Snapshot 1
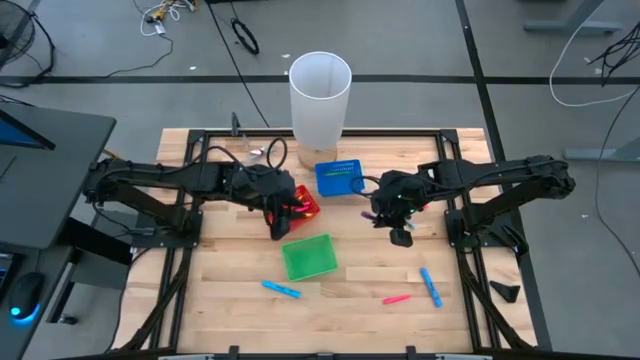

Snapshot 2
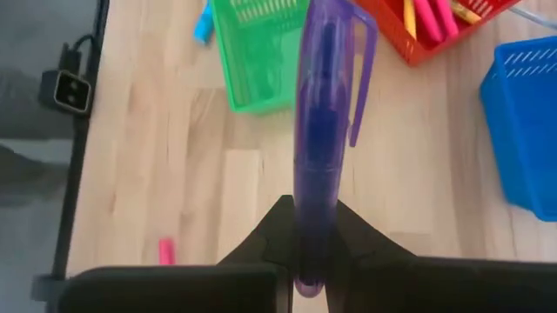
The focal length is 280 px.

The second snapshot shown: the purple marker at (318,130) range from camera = 68mm.
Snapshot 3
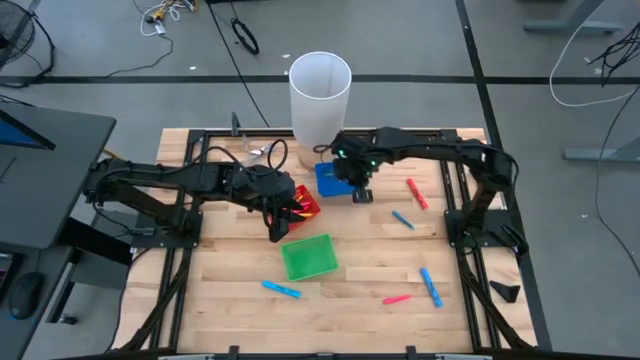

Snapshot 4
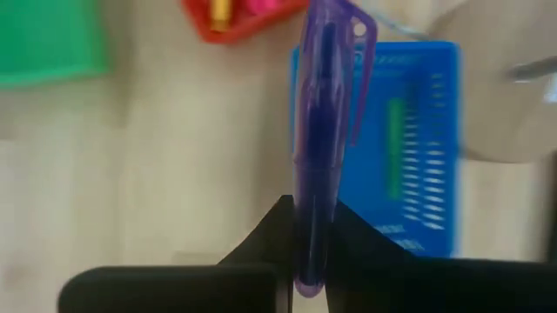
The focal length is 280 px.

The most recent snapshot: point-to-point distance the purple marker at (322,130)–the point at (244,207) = 188mm.
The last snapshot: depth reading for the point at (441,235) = 207mm.
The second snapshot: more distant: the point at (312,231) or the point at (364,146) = The point at (364,146).
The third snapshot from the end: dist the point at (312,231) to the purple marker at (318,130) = 29mm.
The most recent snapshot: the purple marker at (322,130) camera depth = 68mm.
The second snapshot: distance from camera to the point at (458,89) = 300mm.
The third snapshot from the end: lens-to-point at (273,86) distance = 336mm.
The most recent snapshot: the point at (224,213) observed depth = 245mm.
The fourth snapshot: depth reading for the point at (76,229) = 239mm.
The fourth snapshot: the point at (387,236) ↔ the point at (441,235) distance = 39mm.
